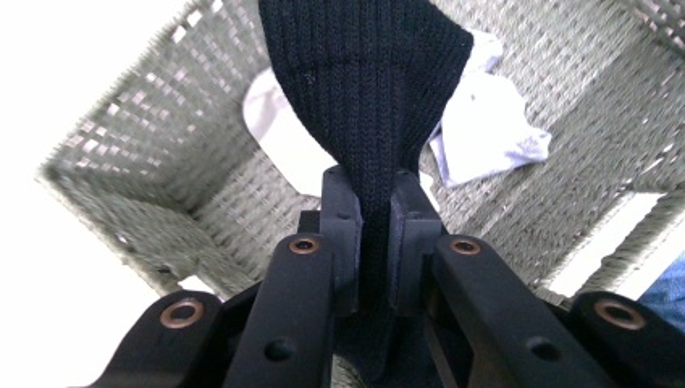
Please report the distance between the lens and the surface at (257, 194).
approx. 291 millimeters
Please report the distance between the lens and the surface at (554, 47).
approx. 289 millimeters
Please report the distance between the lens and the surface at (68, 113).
approx. 302 millimeters
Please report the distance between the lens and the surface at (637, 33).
approx. 288 millimeters
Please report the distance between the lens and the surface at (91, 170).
approx. 211 millimeters
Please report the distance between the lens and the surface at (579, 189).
approx. 274 millimeters
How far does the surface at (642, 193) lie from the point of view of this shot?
approx. 207 millimeters
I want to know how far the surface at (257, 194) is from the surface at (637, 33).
approx. 341 millimeters
